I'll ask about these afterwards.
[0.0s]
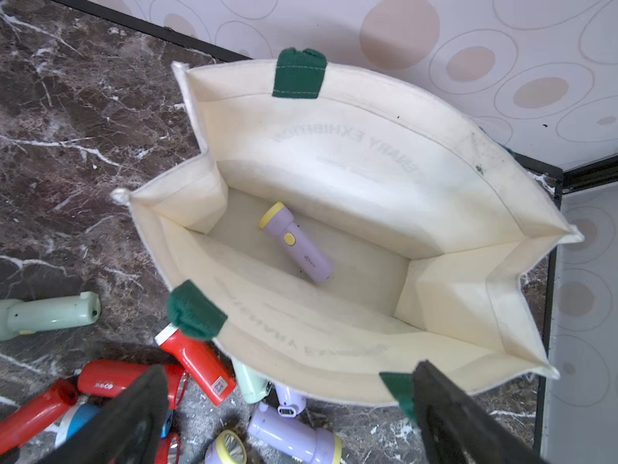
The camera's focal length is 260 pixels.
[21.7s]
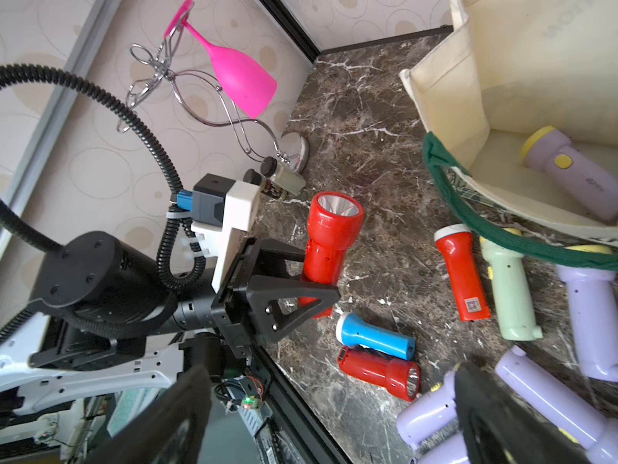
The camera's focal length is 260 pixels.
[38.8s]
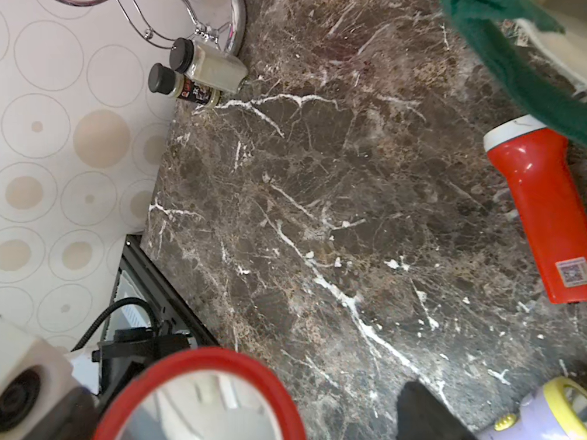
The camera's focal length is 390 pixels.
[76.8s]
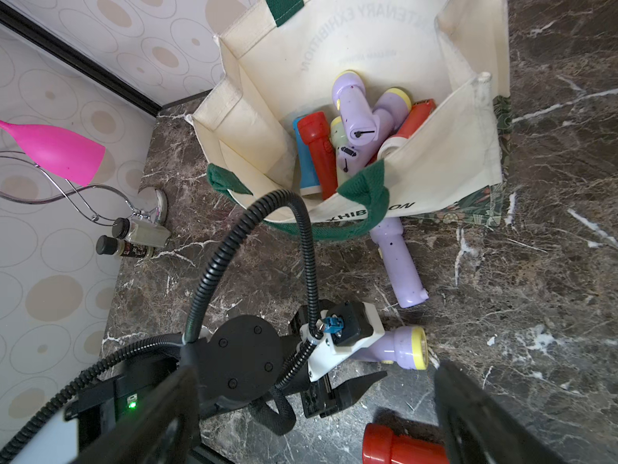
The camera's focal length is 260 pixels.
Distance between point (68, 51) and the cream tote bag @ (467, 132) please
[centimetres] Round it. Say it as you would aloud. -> Ninety-one centimetres.
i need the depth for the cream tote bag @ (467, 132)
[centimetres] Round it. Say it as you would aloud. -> Seventeen centimetres.
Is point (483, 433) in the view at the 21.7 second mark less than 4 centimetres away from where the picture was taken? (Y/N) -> N.
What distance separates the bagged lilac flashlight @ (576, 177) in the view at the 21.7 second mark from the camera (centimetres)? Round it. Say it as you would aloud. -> Twenty-six centimetres.
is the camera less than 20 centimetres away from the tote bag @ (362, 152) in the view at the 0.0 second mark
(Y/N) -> N.
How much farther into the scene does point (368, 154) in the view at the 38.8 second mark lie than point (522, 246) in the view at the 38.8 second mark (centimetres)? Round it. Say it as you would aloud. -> Nine centimetres.
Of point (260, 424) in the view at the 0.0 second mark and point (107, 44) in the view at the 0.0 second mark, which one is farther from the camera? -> Point (107, 44) in the view at the 0.0 second mark.
